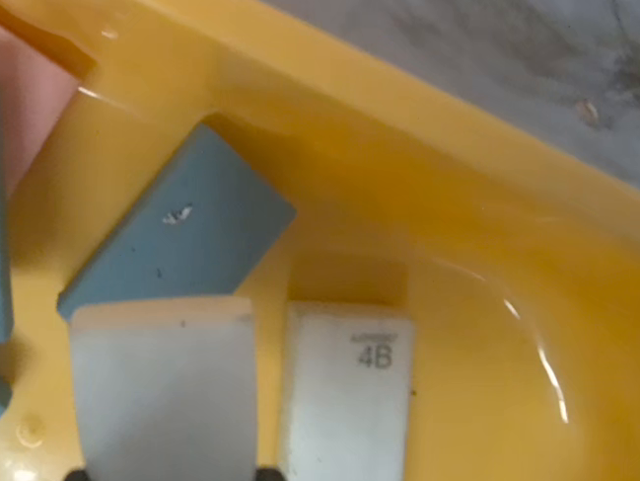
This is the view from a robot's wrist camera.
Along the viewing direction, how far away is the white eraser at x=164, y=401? Somewhere near 87 millimeters.
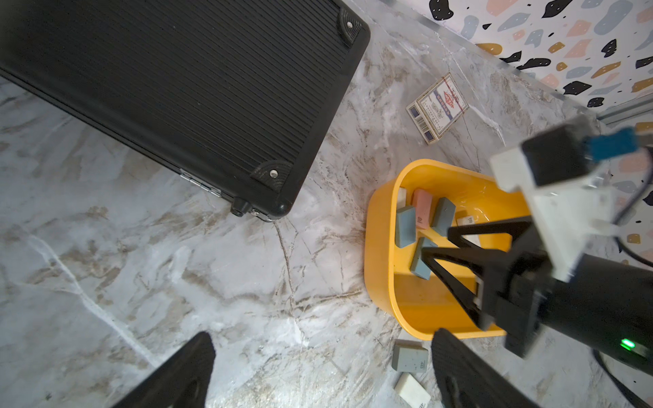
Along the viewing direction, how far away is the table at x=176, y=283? Somewhere near 199 millimeters.
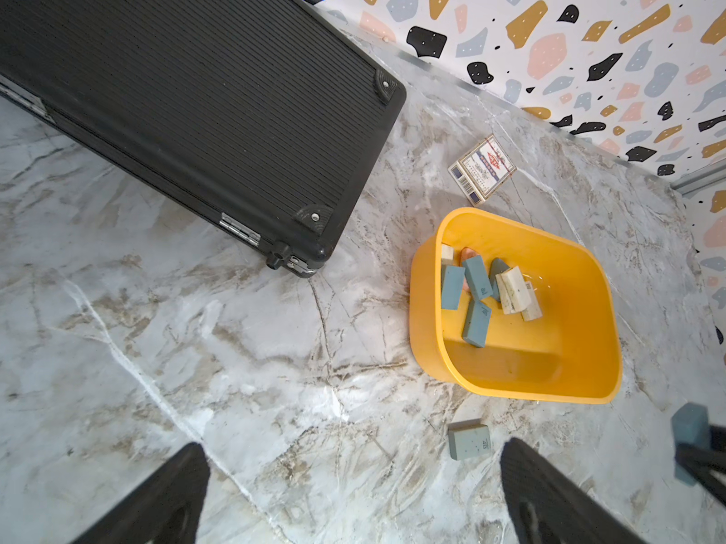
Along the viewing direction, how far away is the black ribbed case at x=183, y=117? Somewhere near 217 millimeters.
